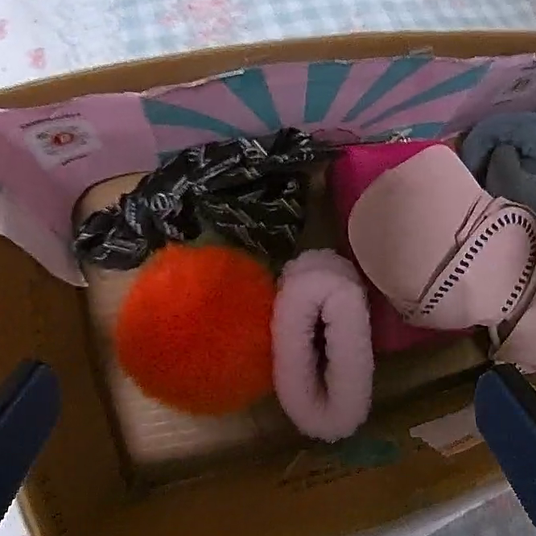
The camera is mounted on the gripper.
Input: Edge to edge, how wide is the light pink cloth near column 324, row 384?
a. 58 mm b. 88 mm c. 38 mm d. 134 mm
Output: c
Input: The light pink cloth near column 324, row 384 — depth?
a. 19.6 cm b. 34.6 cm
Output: a
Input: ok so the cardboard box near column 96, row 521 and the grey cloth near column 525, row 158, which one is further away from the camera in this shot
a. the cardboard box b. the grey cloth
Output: b
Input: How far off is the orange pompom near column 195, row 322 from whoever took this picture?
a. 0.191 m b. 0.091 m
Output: a
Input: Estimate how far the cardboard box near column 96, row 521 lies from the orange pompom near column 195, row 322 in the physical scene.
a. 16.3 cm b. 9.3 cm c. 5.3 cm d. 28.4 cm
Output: b
